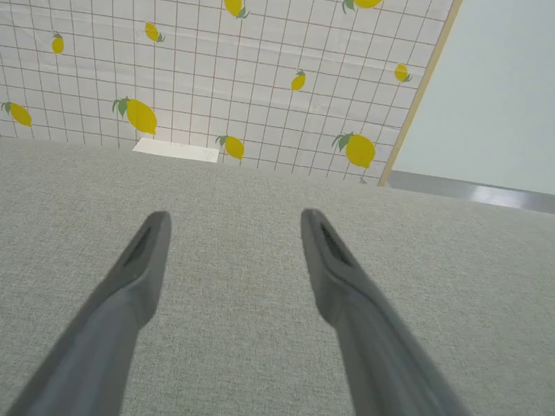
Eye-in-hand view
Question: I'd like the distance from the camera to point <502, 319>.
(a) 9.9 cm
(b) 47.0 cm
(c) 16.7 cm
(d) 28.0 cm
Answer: (d)

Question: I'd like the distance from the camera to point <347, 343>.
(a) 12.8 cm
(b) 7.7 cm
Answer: (b)

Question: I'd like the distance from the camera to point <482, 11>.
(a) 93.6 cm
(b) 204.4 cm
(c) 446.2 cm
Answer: (a)

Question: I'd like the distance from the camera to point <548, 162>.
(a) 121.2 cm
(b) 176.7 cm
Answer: (a)

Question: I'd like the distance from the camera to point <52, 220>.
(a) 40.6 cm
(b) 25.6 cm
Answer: (b)

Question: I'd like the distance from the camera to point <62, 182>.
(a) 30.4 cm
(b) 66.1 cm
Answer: (a)

